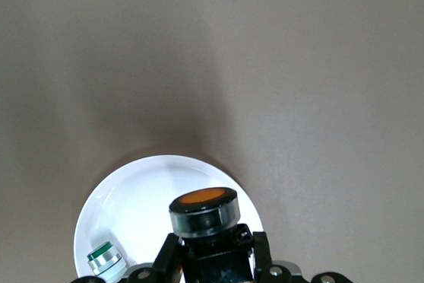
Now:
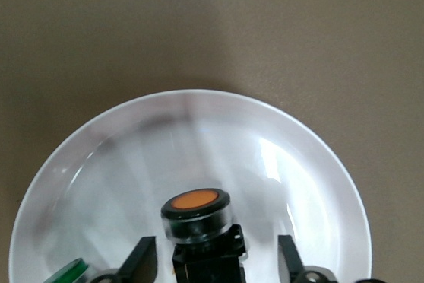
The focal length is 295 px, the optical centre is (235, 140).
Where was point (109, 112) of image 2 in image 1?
[125, 165]
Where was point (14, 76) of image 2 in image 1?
[78, 144]
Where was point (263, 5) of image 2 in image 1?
[208, 106]
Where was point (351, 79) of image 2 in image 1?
[259, 146]
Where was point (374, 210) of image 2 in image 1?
[275, 221]
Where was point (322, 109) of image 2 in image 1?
[242, 162]
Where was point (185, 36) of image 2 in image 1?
[167, 123]
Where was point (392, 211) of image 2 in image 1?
[286, 222]
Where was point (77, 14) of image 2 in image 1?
[111, 112]
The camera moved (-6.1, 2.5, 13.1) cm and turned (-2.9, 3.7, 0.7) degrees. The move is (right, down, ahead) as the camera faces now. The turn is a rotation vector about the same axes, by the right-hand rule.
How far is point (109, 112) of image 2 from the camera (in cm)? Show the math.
Match in image 1: (125, 165)
Lens distortion: small
Without the rotation = (125, 165) rotated by (2.9, -3.7, -0.7) degrees = (103, 152)
Shift in y = 152 - 112 = 40 px
Pixels from centre = 152 - 140 = 12 px
Depth = (focal length · move down - pixels from centre · move ahead) / shift = (295 · 2.5 - 12 · 13.1) / 40 = (737.5 - 157.2) / 40 = 580.3 / 40 = 14.5 cm
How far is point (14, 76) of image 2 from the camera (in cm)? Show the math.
Match in image 1: (78, 144)
Lens distortion: small
Without the rotation = (78, 144) rotated by (2.9, -3.7, -0.7) degrees = (53, 131)
Shift in y = 131 - 76 = 55 px
Pixels from centre = 131 - 140 = -9 px
Depth = (focal length · move down - pixels from centre · move ahead) / shift = (295 · 2.5 - (-9) · 13.1) / 55 = (737.5 - (-117.9)) / 55 = 855.4 / 55 = 15.6 cm
